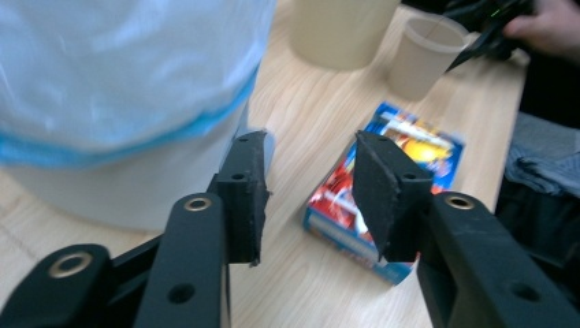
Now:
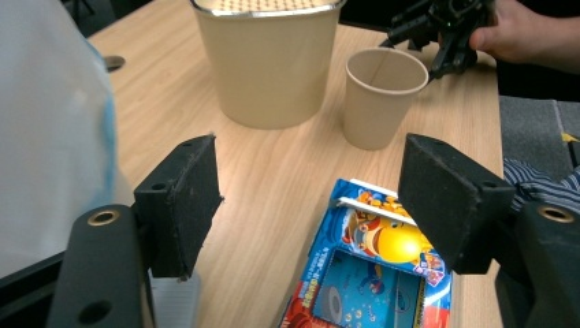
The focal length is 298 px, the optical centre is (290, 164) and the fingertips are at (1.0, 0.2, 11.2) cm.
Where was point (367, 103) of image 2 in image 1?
[415, 57]
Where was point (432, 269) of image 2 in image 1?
[442, 167]
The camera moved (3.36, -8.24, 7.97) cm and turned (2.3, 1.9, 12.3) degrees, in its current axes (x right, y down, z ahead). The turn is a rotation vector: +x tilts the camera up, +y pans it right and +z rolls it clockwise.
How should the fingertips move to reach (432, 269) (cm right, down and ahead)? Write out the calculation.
Match in image 1: (442, 167)
Lens distortion: small
With the camera's turn undone = (442, 167) rotated by (-2.3, -1.9, -12.3) degrees = (428, 148)
Disparity in y = 148 - 269 = -121 px
Pixels from centre = 148 - 164 = -16 px
Depth = (focal length * move down - pixels from centre * move ahead) / disparity = (298 * (-8.24) - (-16) * 7.97) / (-121) = (-2455.52 - (-127.52)) / (-121) = -2328 / (-121) = 19.2 cm
Right of the camera = (x - centre x) * depth / focal length = (432 - 290) * 19.2 / 298 = 9.1 cm
Down from the camera = (y - centre y) * depth / focal length = (269 - 164) * 19.2 / 298 = 6.8 cm
From the fingertips = (right, down, depth) - fingertips = (9.1, 6.8, 19.2) - (1.0, 0.2, 11.2) = (8.1, 6.6, 8.0) cm
Between the fingers? no
